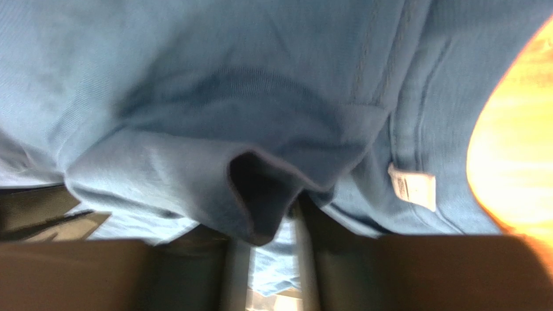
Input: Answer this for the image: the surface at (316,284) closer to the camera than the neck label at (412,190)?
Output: Yes
